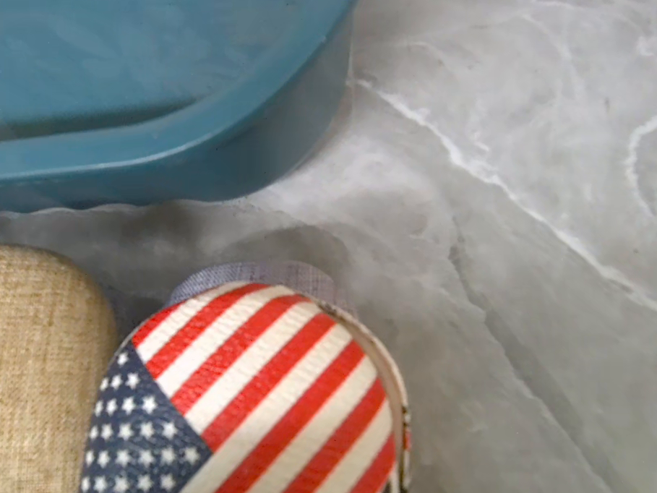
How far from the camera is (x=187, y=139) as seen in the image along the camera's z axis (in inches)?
3.64

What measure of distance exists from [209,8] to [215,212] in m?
0.068

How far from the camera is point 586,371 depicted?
14.4cm

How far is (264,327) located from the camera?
0.080m

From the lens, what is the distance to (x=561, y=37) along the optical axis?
16.7cm

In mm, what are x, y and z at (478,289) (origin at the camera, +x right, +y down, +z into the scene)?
(43, 13, 152)

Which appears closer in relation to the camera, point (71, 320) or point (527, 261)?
point (71, 320)

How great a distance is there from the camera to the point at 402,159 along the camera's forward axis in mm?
164

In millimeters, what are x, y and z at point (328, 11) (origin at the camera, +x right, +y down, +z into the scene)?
(-1, -39, 94)

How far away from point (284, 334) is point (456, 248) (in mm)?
89

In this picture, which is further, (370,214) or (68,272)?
(370,214)

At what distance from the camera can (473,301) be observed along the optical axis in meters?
0.152

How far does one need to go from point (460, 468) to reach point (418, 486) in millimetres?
13

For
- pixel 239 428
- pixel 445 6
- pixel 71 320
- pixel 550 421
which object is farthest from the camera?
pixel 445 6

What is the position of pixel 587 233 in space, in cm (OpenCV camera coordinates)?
(7.2, -0.2, 15.3)

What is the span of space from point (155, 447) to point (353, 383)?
0.112ft

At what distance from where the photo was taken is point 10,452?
87 millimetres

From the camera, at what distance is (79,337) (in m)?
0.097

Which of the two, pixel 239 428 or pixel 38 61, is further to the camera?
pixel 38 61

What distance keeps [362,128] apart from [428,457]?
0.098 metres

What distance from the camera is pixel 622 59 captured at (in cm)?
16.3

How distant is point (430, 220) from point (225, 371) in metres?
0.097

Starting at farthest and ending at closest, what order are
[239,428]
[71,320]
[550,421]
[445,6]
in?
[445,6], [550,421], [71,320], [239,428]
